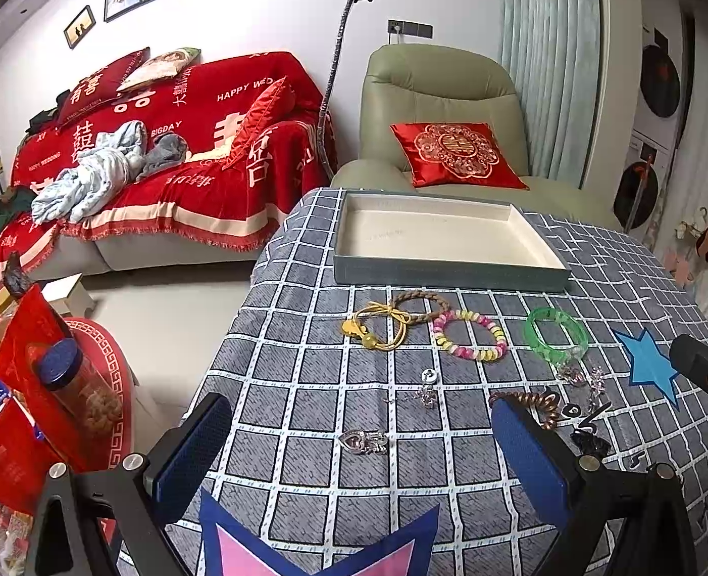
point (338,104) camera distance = 151.7 centimeters
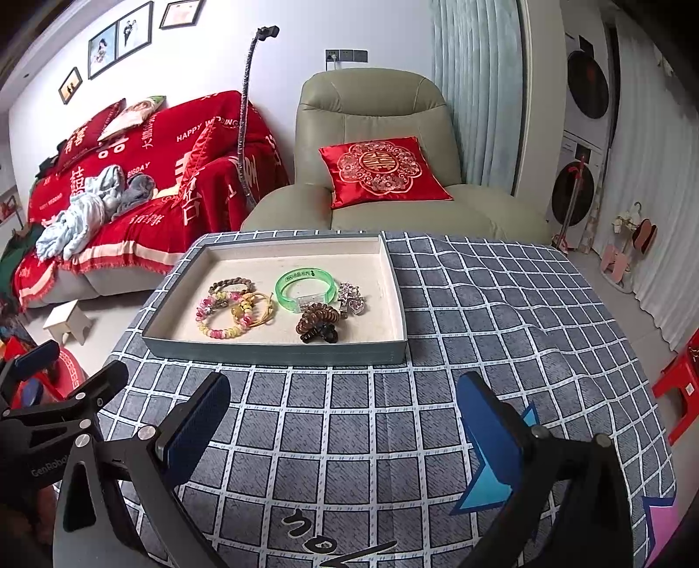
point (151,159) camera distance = 114.6 centimeters
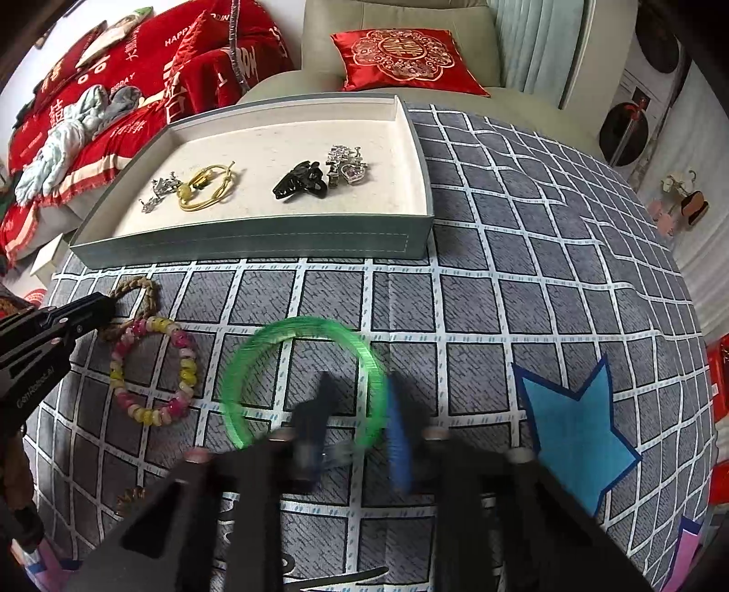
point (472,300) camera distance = 15.2 centimeters
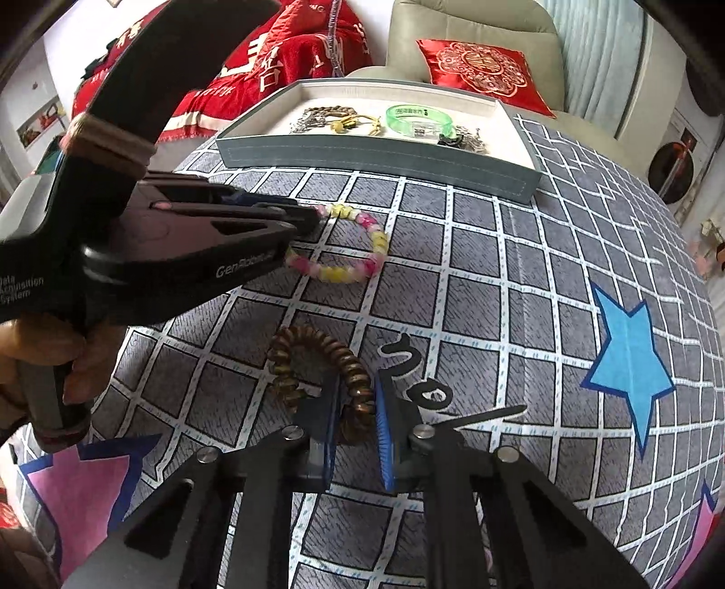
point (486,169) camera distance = 18.0 centimeters
